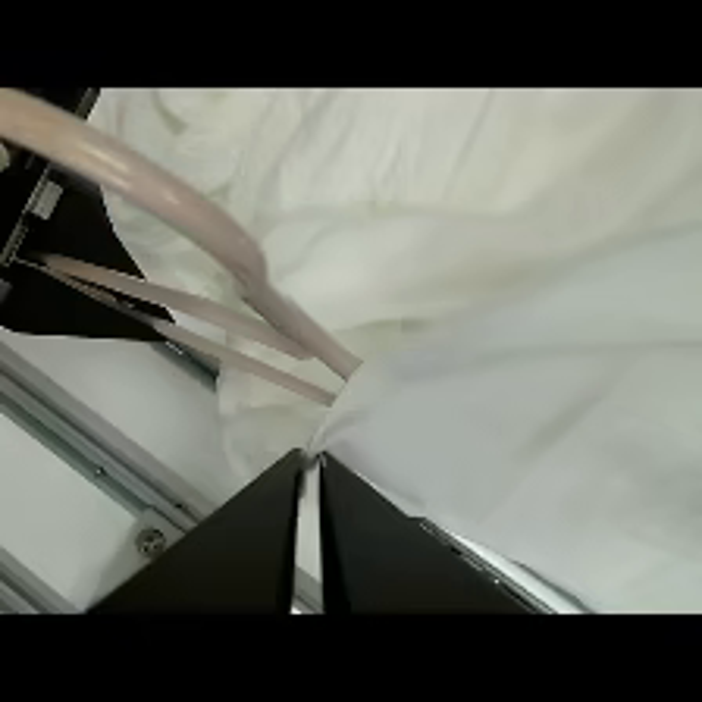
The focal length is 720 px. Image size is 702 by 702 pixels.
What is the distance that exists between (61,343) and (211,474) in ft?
0.47

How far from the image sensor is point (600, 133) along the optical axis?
0.34m

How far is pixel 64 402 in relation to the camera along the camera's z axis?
50.4 cm

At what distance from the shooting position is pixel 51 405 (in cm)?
50.6

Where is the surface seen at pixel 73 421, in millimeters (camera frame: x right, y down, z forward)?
(-161, 25, 503)

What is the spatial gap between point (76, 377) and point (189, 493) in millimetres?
115

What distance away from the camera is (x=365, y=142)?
1.129ft

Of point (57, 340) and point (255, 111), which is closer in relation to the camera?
point (255, 111)

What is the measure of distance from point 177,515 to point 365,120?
281mm

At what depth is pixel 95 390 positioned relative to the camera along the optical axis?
50.1 centimetres

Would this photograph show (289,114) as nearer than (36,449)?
Yes

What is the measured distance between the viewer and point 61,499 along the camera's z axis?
51.5 cm

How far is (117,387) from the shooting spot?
0.50 metres

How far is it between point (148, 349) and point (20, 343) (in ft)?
0.33

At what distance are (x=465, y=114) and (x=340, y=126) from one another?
59mm

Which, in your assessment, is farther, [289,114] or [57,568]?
[57,568]

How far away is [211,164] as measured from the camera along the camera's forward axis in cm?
37.9

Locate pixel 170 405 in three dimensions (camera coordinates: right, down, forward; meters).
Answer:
(-0.090, 0.013, 0.486)

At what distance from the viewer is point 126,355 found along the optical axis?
49.1cm

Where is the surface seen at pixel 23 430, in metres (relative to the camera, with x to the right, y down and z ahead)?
(-0.201, 0.032, 0.515)

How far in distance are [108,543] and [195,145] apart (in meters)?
0.28
